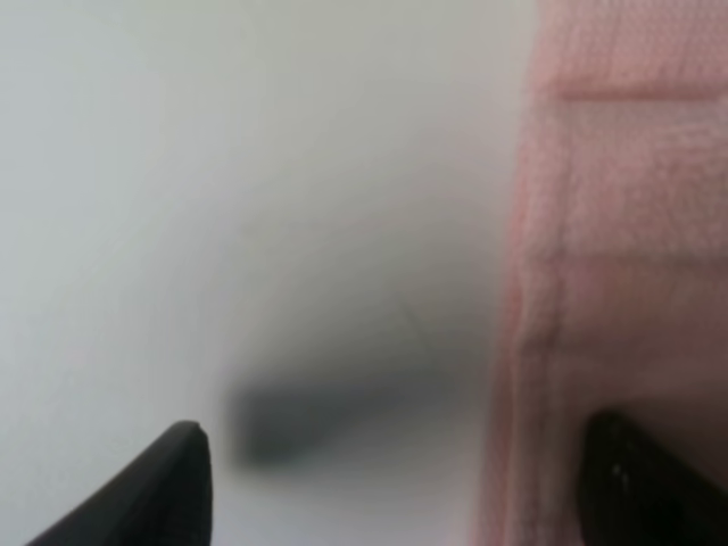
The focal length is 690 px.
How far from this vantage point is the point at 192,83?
0.114m

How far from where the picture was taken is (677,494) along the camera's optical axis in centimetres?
8.5

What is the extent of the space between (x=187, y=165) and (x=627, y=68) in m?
0.073

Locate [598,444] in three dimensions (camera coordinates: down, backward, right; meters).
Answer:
(0.026, -0.105, 0.035)

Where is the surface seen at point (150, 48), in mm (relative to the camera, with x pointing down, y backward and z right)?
(-36, -113, -34)

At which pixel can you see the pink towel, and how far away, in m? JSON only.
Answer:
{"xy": [626, 228], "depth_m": 0.111}

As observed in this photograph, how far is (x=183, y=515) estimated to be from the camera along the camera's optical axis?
9.8cm

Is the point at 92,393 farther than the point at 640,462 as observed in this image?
Yes

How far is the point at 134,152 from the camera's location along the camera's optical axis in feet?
0.390

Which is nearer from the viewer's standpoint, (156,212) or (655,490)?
(655,490)

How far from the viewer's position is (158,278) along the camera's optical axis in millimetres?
126

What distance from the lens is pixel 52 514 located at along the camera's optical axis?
0.147 metres

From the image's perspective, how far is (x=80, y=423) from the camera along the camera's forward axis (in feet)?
0.453

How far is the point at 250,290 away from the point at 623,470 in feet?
0.222

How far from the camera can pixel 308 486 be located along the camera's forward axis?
13.8 centimetres

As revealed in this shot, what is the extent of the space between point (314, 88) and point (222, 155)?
0.064ft
